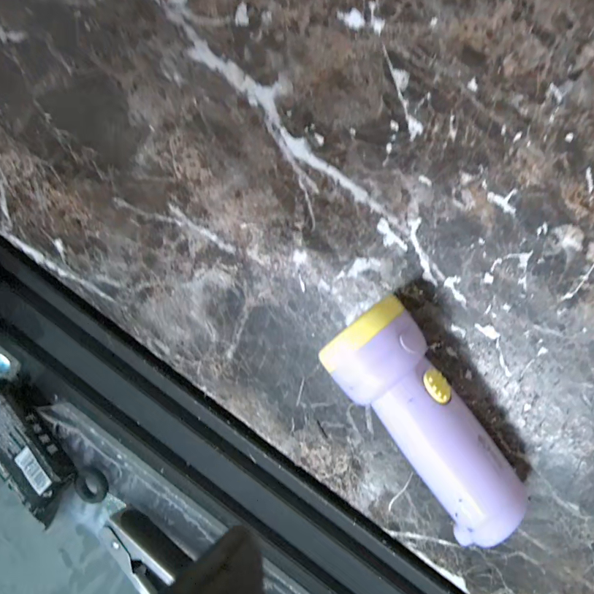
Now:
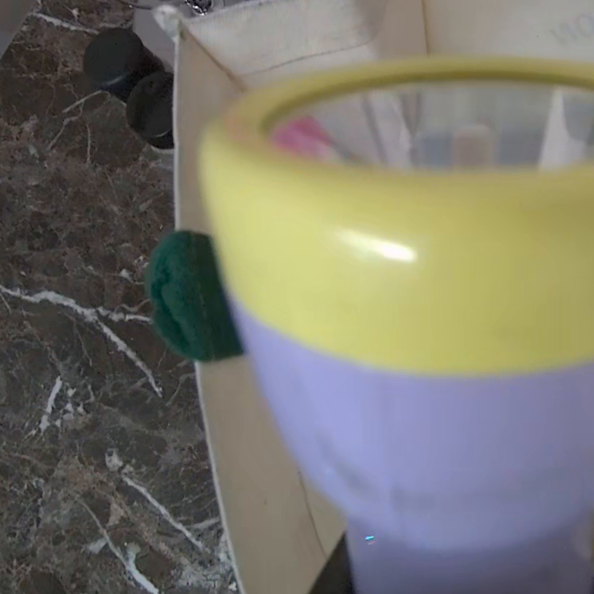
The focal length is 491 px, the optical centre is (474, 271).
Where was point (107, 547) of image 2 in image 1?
out of view
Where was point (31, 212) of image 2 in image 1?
out of view
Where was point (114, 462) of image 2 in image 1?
out of view
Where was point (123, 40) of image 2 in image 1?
out of view
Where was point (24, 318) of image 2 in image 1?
out of view
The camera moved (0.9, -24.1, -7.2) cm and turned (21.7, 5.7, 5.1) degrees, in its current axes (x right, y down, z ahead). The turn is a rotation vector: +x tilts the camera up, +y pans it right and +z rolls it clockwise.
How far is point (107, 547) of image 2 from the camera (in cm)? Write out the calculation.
Same point in image 1: out of view, so can't triangulate
Depth by eye ≈ 35.9 cm
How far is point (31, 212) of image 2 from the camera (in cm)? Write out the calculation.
Same point in image 1: out of view, so can't triangulate
Depth by eye ≈ 42.1 cm
